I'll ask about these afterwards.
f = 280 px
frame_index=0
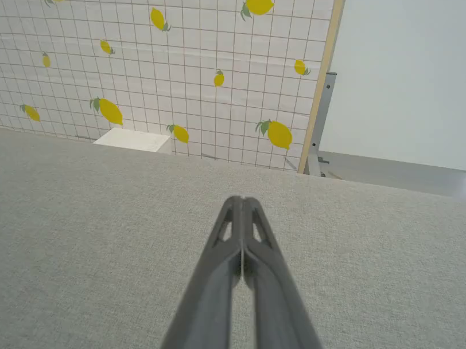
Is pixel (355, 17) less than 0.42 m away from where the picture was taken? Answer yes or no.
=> No
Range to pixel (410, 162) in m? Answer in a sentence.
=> Pixel (410, 162) is at a depth of 1.06 m.
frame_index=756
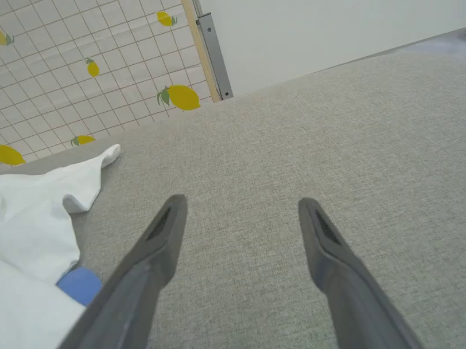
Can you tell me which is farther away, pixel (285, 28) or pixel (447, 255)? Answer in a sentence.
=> Seen from the camera, of pixel (285, 28) and pixel (447, 255) the further one is pixel (285, 28).
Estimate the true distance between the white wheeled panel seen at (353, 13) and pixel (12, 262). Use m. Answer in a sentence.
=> Taking depth into account, the white wheeled panel seen at (353, 13) and pixel (12, 262) are 1.14 m apart.
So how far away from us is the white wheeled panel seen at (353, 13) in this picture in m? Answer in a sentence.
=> The range from the camera to the white wheeled panel seen at (353, 13) is 0.97 m.
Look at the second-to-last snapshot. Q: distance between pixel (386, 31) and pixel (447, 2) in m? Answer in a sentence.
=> Between pixel (386, 31) and pixel (447, 2), the distance is 0.17 m.
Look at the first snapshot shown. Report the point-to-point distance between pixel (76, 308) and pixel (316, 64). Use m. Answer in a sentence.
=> The 3D distance between pixel (76, 308) and pixel (316, 64) comes to 0.78 m.
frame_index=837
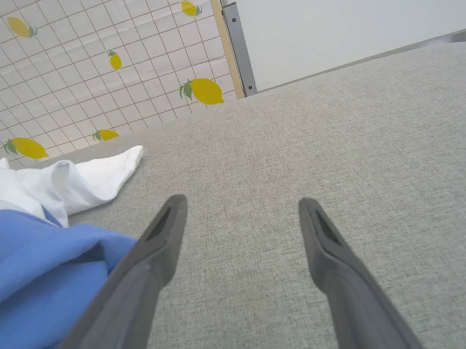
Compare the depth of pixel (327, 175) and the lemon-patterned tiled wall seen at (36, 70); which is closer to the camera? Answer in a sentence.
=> Of the lemon-patterned tiled wall seen at (36, 70) and pixel (327, 175), the one nearer the lens is pixel (327, 175).
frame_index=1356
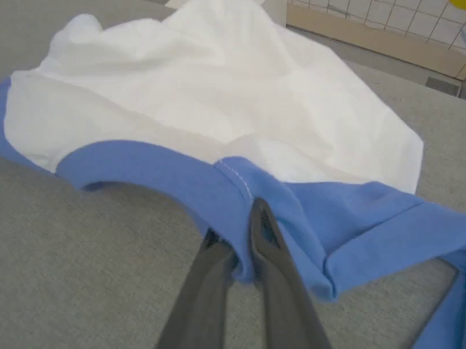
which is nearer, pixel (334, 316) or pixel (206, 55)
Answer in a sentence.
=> Pixel (334, 316) and pixel (206, 55) differ in depth, and the closer of them is pixel (334, 316).
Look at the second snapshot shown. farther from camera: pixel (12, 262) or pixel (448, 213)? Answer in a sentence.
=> Between pixel (12, 262) and pixel (448, 213), the object deeper in the scene is pixel (12, 262).
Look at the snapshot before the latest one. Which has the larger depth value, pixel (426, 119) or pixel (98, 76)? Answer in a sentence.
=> Out of pixel (426, 119) and pixel (98, 76), the one further from the camera is pixel (98, 76).
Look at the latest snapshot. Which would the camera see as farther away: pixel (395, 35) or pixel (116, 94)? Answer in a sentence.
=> Ranking pixel (395, 35) and pixel (116, 94) by depth, the farther comes out as pixel (395, 35).
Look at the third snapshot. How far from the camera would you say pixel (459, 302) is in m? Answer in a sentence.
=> The camera sees pixel (459, 302) at a depth of 0.11 m.
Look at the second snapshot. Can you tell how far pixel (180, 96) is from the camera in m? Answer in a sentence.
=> Relative to the camera, pixel (180, 96) sits at a depth of 0.85 m.
